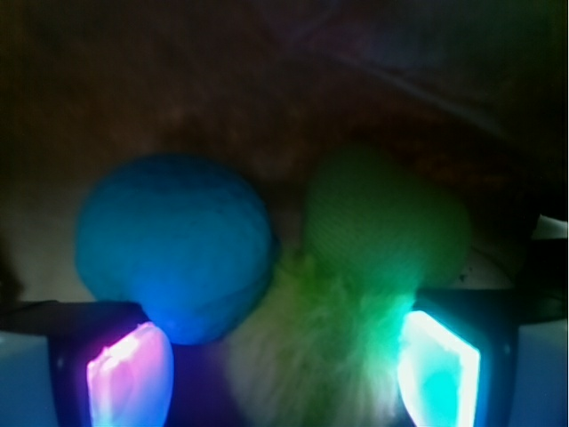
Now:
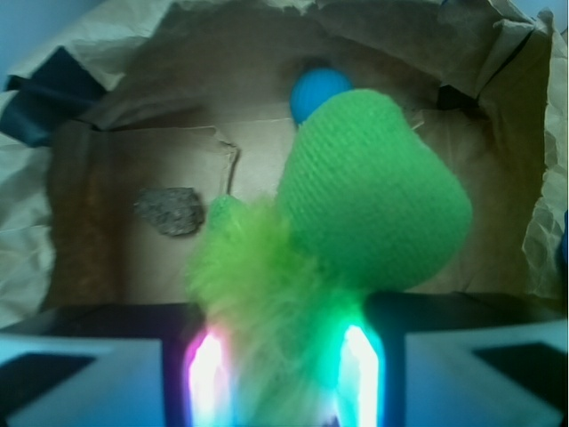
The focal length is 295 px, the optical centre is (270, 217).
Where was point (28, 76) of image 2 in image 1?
out of view
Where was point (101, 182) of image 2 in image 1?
out of view
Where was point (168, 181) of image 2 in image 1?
out of view
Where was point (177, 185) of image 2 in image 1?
out of view
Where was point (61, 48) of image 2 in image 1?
out of view
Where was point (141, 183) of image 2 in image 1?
out of view
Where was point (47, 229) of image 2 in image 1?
out of view
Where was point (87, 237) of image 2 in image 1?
out of view
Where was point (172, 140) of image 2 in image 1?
out of view
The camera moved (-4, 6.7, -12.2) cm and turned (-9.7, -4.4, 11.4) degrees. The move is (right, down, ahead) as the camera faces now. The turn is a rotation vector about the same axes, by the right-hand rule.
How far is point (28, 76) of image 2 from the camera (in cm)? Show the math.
Same point in image 1: out of view, so can't triangulate
Estimated depth ≈ 10.2 cm
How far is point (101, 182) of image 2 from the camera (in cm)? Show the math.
Same point in image 1: out of view, so can't triangulate
Estimated depth ≈ 20.5 cm
